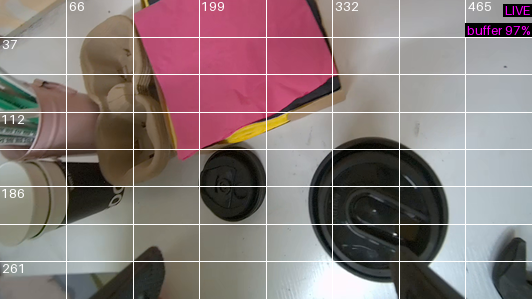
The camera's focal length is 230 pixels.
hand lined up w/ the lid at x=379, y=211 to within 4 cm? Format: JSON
{"value": false}
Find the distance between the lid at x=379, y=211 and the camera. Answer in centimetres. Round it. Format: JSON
{"value_cm": 15}
